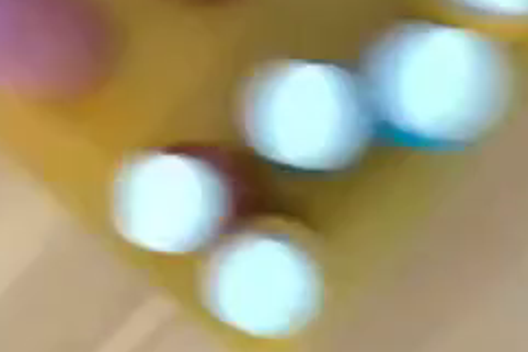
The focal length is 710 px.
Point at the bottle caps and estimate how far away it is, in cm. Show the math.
Position in the image: (264, 278)
Opposite edges: (204, 285), (323, 285)
Apparent size = 323 − 204 = 119 px
Physical size ≈ 3.2 cm
Depth = focal length × physical size ÷ apparent size = 710 × 3.2 ÷ 119 = 19.1 cm
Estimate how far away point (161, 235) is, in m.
0.190
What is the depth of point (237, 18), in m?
0.275
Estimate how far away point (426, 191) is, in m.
0.275
